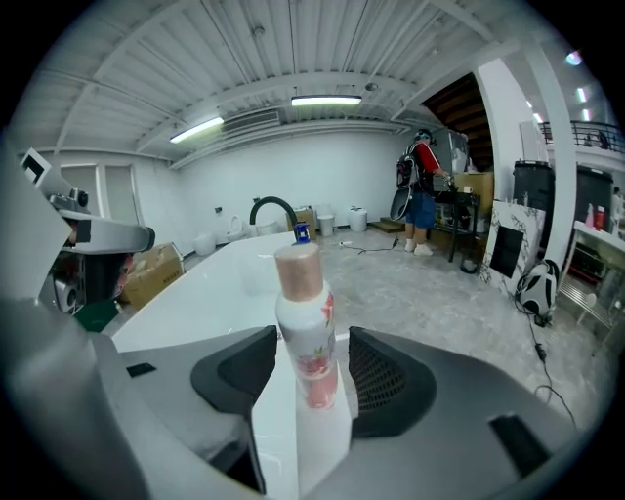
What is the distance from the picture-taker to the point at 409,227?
187.7 cm

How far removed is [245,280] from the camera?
126.8cm

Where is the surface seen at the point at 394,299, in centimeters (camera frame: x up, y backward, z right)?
(-40.3, -114.0, 69.2)

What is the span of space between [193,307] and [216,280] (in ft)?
0.922

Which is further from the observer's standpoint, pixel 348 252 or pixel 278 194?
pixel 278 194

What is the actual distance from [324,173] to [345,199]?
85.5 centimetres

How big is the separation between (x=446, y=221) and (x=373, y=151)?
2652mm

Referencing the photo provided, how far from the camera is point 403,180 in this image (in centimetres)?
160.1

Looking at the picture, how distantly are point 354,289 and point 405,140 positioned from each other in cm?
454.6

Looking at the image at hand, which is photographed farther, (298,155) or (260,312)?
(298,155)

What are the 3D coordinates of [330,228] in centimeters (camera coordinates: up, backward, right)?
(56.6, -336.0, 39.9)

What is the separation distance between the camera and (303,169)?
10.942 feet

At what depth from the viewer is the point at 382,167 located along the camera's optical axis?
11.224 feet

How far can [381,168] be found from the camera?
3.432 metres

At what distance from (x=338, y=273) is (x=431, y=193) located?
1.515 m

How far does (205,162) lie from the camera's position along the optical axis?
2.997 meters

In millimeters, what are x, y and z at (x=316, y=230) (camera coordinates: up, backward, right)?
(535, -3629, 89)

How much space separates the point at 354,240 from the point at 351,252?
637 millimetres

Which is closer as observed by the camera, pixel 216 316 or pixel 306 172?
pixel 216 316

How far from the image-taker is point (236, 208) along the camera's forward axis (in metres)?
3.515

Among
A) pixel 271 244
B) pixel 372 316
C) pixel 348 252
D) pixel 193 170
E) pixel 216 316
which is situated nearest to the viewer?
pixel 216 316

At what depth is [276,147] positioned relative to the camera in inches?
121.93

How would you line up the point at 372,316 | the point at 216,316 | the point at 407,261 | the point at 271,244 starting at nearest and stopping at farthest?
the point at 216,316, the point at 372,316, the point at 271,244, the point at 407,261
